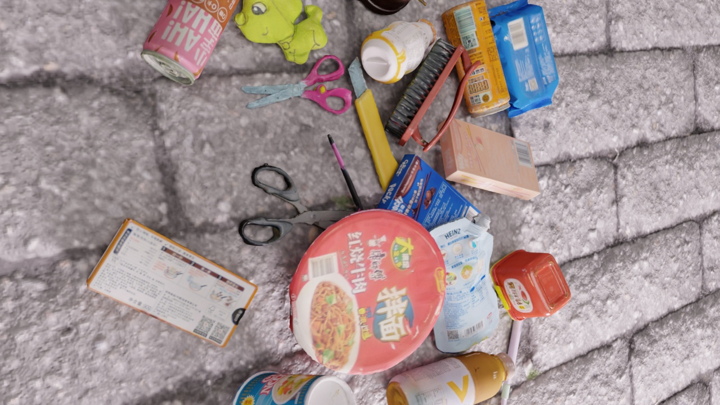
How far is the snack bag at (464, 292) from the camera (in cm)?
68.3
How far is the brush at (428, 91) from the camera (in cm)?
64.7
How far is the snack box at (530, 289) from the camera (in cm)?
73.6
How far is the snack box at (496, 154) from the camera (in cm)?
71.1
